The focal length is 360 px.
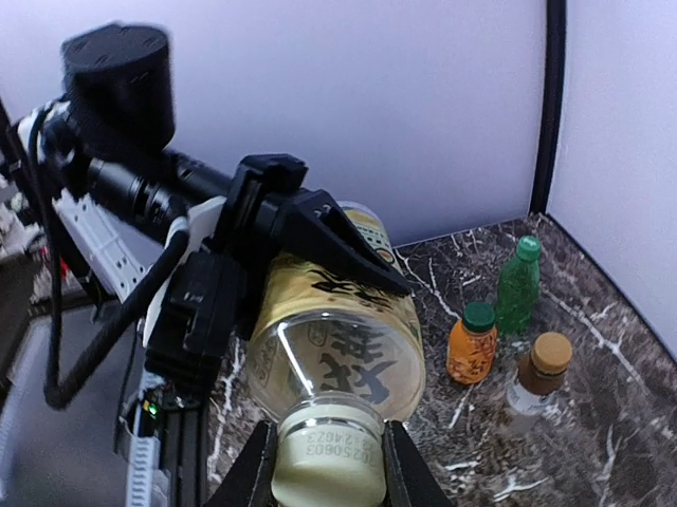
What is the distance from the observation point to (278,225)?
165mm

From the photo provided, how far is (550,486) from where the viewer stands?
31.3cm

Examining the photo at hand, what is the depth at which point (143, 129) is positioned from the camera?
0.529 feet

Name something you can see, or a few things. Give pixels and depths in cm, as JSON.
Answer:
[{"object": "slim green bottle", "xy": [516, 290], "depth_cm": 44.0}, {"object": "orange juice bottle", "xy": [471, 350], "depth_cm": 40.4}, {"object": "tall yellow tea bottle", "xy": [333, 338], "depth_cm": 12.3}, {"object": "cream-white cap", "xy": [328, 450], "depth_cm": 7.6}, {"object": "green cap", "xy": [527, 249], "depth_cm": 40.5}, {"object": "short brown bottle", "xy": [527, 389], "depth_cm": 30.1}]

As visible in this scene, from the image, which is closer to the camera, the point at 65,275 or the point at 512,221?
the point at 512,221

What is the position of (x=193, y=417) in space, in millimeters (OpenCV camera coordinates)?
(-199, 239, 469)

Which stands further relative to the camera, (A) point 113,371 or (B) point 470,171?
(B) point 470,171

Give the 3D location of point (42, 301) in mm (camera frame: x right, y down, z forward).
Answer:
(-739, 122, 730)

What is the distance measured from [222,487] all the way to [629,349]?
2.007ft

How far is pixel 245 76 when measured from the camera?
1.633 ft

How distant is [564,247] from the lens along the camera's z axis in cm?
60.9

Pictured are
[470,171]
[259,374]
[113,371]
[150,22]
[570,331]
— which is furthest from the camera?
[470,171]

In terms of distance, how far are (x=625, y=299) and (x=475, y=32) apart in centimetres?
53.2

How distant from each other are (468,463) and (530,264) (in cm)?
26.1

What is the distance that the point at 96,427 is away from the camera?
0.46 m

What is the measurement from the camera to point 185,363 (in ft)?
0.34

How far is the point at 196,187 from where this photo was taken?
0.602 feet

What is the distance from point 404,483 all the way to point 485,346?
0.38 meters
